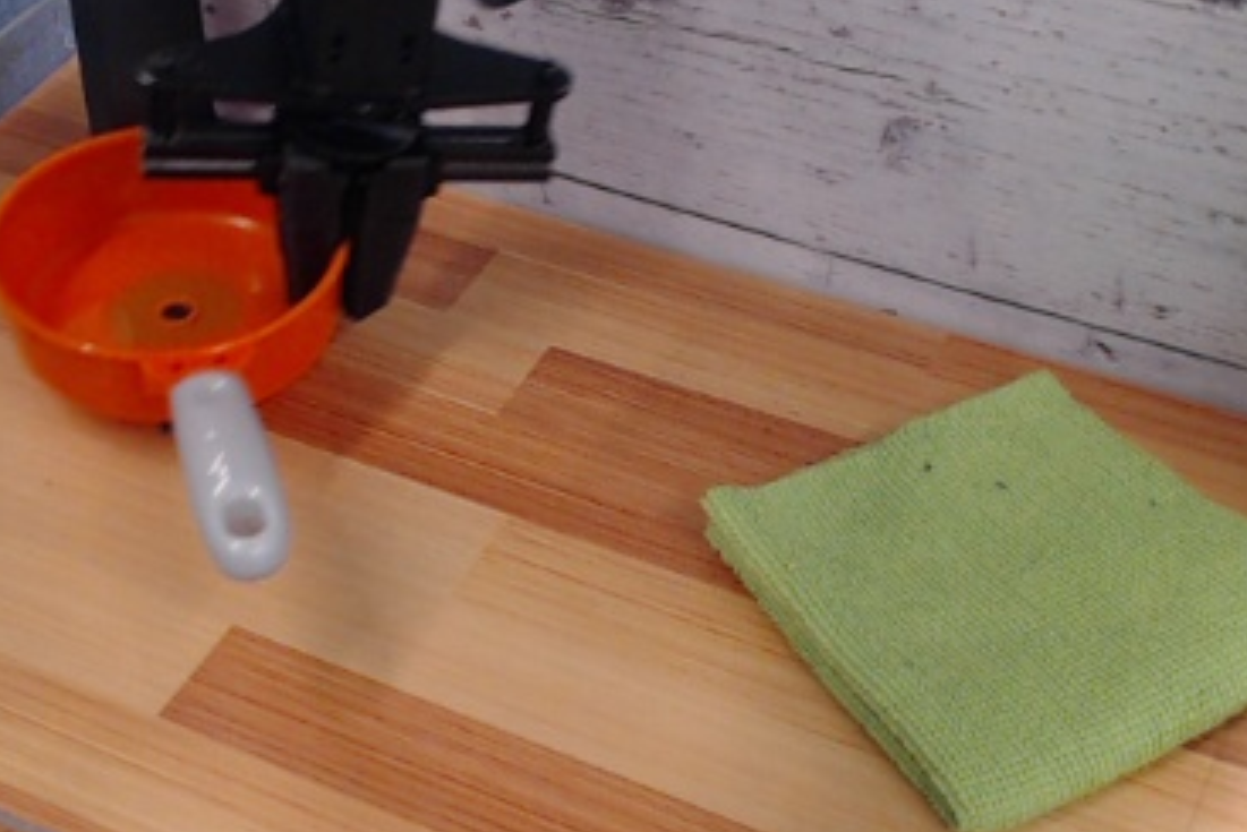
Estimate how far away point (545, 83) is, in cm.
49.4
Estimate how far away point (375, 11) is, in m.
0.461
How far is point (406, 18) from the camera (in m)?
0.464
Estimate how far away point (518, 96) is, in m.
0.490
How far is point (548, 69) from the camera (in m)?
0.498
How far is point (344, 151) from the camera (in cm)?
49.4
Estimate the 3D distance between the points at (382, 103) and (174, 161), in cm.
5.2
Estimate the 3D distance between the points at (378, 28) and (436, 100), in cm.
2.5
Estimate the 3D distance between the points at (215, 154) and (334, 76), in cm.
3.7
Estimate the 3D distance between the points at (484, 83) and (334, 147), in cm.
3.9
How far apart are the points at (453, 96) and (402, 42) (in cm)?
2.1
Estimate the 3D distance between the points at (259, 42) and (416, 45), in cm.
4.1
